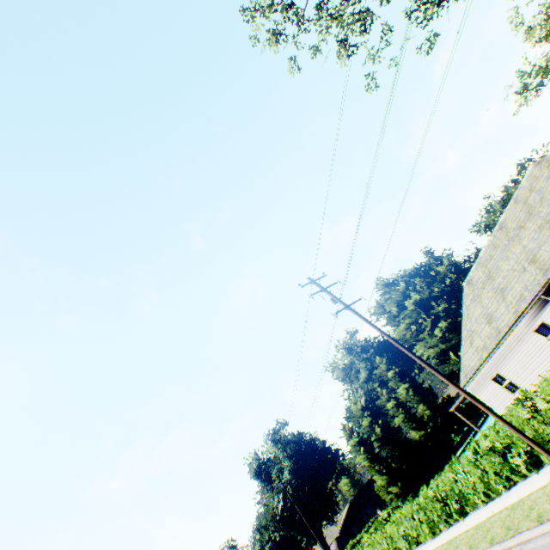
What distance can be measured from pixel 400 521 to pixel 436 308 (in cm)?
3578

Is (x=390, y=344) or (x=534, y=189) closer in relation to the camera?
(x=534, y=189)

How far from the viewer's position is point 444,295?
47.0 m

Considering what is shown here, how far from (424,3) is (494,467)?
63.5 feet

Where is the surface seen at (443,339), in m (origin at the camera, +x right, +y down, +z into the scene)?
(28.54, 11.02, 46.72)

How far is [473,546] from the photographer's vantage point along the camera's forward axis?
34.0ft

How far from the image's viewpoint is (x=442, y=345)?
4659cm

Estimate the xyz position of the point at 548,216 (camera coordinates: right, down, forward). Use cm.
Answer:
(1579, -340, 1587)

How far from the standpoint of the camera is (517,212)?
18.5 metres

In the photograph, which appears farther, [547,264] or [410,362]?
[410,362]

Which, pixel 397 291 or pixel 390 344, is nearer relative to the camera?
pixel 397 291

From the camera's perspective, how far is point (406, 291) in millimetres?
50125

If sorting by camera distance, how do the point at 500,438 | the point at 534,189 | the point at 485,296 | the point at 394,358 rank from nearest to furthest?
the point at 500,438 < the point at 534,189 < the point at 485,296 < the point at 394,358

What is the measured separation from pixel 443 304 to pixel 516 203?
99.1 ft

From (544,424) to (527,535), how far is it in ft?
11.8

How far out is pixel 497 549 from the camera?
29.1 ft

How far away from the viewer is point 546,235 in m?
15.8

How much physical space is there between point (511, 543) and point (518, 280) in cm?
1442

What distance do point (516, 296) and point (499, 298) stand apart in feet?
5.26

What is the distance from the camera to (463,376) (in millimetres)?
21344

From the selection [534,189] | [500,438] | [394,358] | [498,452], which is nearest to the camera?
[500,438]

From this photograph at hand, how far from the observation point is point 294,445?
173ft

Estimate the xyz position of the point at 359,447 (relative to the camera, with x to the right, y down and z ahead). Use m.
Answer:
(12.27, 24.98, 39.88)
